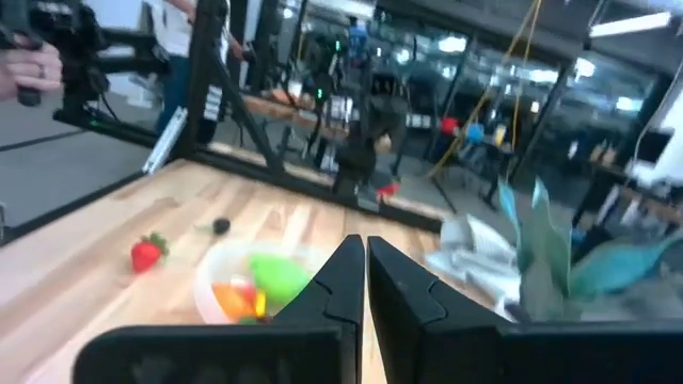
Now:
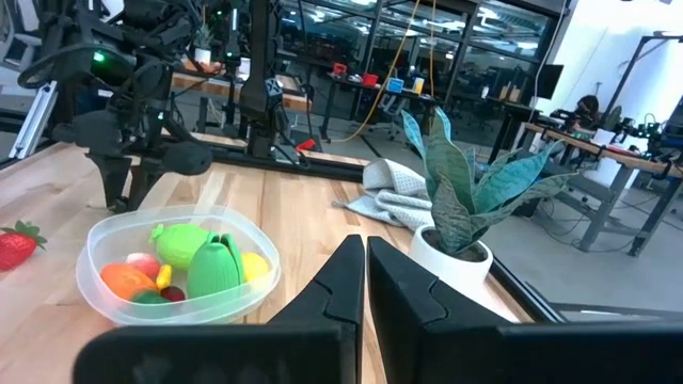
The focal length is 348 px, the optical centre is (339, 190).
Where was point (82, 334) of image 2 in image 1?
hidden
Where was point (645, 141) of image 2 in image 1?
out of view
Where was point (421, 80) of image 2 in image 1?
[502, 129]
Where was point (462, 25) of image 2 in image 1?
[554, 78]
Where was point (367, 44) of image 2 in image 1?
[450, 88]
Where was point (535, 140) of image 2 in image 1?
[630, 209]
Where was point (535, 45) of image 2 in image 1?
[638, 106]
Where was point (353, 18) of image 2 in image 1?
[438, 61]
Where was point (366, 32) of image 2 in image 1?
[450, 76]
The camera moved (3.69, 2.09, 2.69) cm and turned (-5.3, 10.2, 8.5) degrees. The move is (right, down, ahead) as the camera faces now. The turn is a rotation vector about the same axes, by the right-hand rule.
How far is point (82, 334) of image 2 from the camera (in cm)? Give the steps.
Match in image 1: hidden, so can't triangulate
Estimated depth ≈ 28.7 cm
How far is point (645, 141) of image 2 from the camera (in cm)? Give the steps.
Match in image 1: out of view, so can't triangulate
Estimated depth ≈ 300.4 cm
